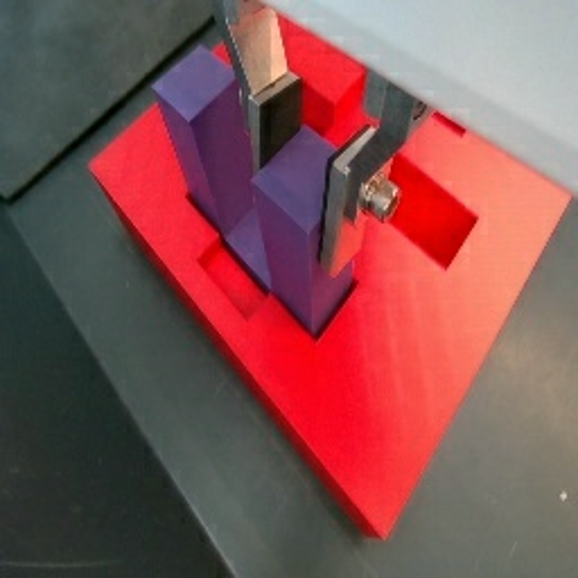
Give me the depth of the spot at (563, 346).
219 mm

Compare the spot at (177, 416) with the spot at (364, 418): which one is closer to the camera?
the spot at (364, 418)

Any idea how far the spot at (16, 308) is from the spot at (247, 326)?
143 mm

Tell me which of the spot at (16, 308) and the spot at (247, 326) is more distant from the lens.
the spot at (16, 308)

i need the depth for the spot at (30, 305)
220 mm

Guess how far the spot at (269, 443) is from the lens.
209 mm

